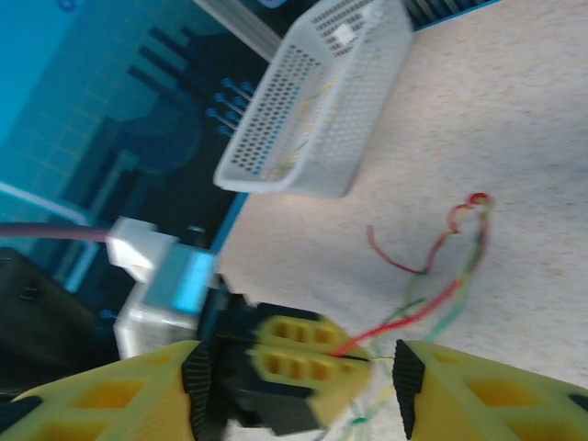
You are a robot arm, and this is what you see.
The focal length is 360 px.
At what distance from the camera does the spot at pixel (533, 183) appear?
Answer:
It's roughly 30.3 centimeters from the lens.
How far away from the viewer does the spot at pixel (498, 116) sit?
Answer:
I'd estimate 35.9 centimeters.
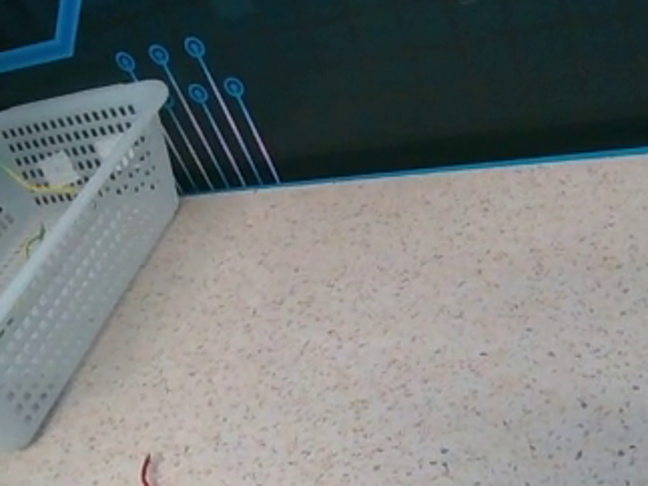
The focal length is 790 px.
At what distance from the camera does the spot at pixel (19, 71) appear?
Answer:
It's roughly 74.1 centimeters from the lens.
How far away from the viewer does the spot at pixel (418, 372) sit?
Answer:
I'd estimate 46.6 centimeters.
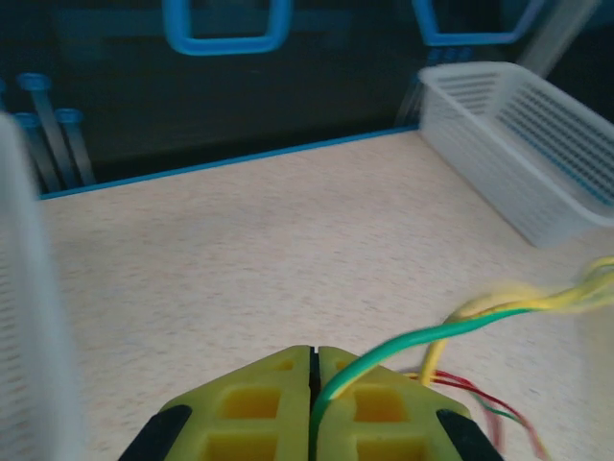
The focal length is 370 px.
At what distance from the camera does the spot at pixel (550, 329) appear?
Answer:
It's roughly 43.7 centimeters from the lens.
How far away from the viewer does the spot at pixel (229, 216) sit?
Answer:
I'd estimate 45.3 centimeters.
